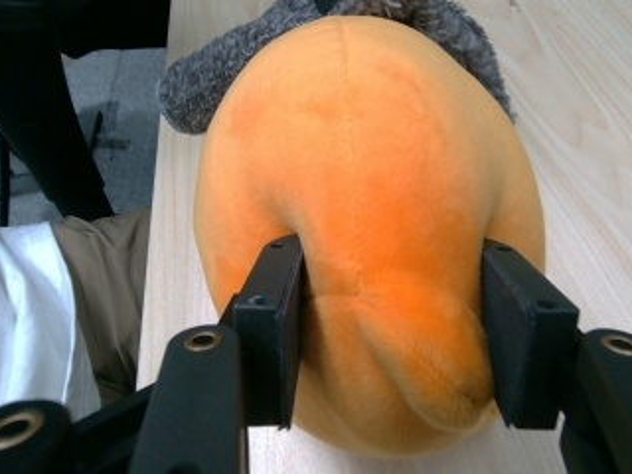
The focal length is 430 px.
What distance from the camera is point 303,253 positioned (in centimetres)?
9.0

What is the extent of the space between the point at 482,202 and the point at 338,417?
0.175 feet

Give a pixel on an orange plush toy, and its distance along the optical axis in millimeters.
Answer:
(370,198), 82 millimeters

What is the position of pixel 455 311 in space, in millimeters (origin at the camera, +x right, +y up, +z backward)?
(27, -14, -82)

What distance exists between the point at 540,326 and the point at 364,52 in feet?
0.209

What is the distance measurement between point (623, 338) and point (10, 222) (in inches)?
55.12

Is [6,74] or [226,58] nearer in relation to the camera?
[226,58]

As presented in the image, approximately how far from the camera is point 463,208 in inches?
3.30

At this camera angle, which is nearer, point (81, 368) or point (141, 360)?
point (141, 360)

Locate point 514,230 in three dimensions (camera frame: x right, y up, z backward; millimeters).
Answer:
(49, 2, -103)

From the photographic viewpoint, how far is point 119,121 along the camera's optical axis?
1.373m

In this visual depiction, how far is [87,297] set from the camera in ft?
1.013

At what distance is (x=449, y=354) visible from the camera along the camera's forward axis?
0.078 m

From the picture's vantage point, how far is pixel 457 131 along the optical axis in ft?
0.281

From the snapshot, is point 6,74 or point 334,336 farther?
point 6,74

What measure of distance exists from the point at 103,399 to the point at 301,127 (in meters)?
0.283

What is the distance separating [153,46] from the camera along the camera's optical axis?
4.182ft

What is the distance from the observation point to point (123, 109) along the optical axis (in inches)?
55.30
